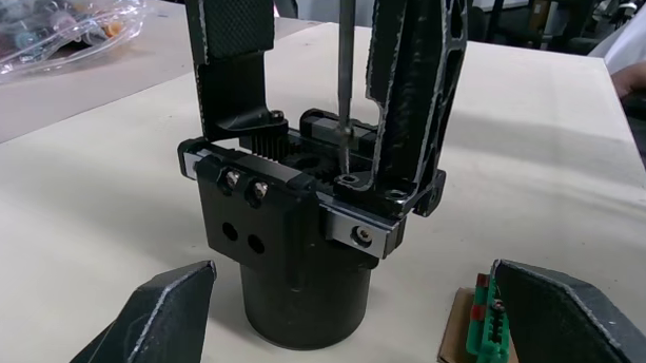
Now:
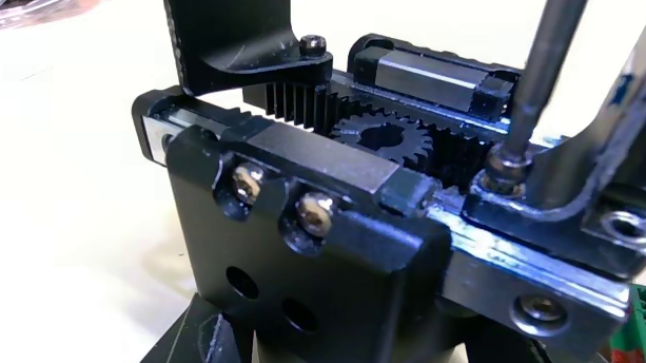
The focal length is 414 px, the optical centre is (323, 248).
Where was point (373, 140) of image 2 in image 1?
[302, 164]
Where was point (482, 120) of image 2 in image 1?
[364, 155]
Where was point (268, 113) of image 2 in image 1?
[252, 151]
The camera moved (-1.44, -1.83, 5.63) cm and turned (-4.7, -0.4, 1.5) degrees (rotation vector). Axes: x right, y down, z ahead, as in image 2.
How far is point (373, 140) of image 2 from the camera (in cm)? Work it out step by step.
Same point in image 1: (302, 164)
Lens distortion: small
Without the rotation = (302, 164) rotated by (4.7, 0.4, -1.5) degrees = (302, 129)
Parallax in x = 302 − 373 = -71 px
Pixels from centre = 302 − 323 = -21 px
Depth = (focal length × move right − pixels from centre × move ahead) ÷ parallax = (414 × (-1.44) − (-21) × 5.63) ÷ (-71) = (-596.16 − (-118.23)) ÷ (-71) = -477.93 ÷ (-71) = 6.7 cm
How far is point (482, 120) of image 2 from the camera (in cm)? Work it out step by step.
Same point in image 1: (364, 155)
Lens distortion: small
Without the rotation = (364, 155) rotated by (4.7, 0.4, -1.5) degrees = (365, 117)
Parallax in x = 365 − 482 = -117 px
Pixels from centre = 365 − 323 = 42 px
Depth = (focal length × move right − pixels from centre × move ahead) ÷ parallax = (414 × (-1.44) − 42 × 5.63) ÷ (-117) = (-596.16 − 236.46) ÷ (-117) = -832.62 ÷ (-117) = 7.1 cm
